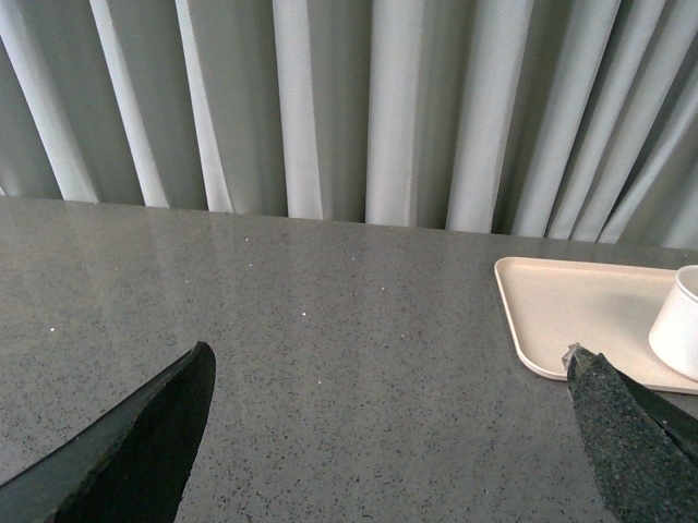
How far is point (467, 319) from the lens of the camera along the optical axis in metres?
0.489

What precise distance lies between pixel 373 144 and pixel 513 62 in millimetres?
208

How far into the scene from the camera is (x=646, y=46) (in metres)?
0.496

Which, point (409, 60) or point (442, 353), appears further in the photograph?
point (409, 60)

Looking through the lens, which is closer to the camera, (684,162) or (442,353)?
(442,353)

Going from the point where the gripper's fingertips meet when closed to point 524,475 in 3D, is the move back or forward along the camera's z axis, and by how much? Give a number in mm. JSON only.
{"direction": "forward", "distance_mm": 228}

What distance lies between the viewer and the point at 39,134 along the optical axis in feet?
2.299

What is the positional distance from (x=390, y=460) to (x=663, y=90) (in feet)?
1.771

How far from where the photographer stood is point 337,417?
371 millimetres

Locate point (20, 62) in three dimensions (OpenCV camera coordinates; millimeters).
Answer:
(-468, -294, 616)

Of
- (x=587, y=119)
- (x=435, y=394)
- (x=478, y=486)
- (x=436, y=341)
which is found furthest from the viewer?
(x=587, y=119)

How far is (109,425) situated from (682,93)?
0.702m

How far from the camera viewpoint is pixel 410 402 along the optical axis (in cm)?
38.6

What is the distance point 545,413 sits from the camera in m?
0.379

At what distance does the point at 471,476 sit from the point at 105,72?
71.6 cm

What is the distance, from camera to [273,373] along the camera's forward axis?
41.5 cm

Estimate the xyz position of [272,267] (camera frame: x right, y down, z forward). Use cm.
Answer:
(-10.1, -0.1, 58.1)

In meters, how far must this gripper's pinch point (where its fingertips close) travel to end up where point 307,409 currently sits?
0.298

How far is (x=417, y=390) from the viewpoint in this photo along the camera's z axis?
399 mm

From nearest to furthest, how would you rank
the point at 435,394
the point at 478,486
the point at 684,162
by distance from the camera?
the point at 478,486, the point at 435,394, the point at 684,162

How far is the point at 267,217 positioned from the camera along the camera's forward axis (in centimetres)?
71.6

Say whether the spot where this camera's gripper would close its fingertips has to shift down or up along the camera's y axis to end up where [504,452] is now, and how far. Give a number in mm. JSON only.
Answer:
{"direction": "down", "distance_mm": 127}

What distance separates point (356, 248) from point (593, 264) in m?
0.323

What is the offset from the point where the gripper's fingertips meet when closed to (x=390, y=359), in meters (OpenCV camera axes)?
(0.034, 0.069, 0.332)

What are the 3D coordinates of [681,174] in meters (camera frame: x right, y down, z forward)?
(0.478, -0.134, 0.618)

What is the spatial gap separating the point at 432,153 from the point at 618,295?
31.3 centimetres
